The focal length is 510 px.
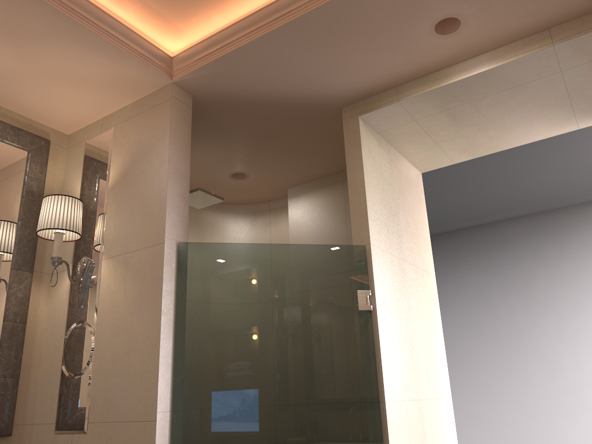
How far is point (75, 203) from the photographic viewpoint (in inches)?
84.5

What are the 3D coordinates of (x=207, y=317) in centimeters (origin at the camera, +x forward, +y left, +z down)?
(536, 92, 100)

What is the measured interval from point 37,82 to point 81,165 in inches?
16.8

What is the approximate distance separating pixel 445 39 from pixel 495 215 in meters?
2.80

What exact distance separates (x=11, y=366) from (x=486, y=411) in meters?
3.66

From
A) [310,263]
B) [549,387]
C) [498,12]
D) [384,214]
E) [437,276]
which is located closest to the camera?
[498,12]

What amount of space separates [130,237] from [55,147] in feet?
2.56

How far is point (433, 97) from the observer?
7.41 feet

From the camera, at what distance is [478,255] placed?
15.3ft

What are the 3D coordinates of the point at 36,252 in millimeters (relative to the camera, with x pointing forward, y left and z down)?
(2287, 1159, 135)

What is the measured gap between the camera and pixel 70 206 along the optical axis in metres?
2.13

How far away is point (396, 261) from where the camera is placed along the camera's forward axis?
7.80ft

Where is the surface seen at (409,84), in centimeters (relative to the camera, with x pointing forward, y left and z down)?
(227, -50, -61)

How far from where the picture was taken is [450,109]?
2.36 m

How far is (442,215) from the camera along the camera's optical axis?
4.44 m

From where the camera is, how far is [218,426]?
16.0 feet

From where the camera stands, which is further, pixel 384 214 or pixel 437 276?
pixel 437 276

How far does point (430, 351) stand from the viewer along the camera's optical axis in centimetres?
250

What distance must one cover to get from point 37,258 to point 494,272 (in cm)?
368

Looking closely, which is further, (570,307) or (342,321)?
(342,321)

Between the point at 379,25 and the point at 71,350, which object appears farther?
the point at 71,350

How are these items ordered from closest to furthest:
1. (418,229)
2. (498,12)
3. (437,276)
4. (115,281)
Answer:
(498,12)
(115,281)
(418,229)
(437,276)

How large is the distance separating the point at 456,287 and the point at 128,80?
139 inches
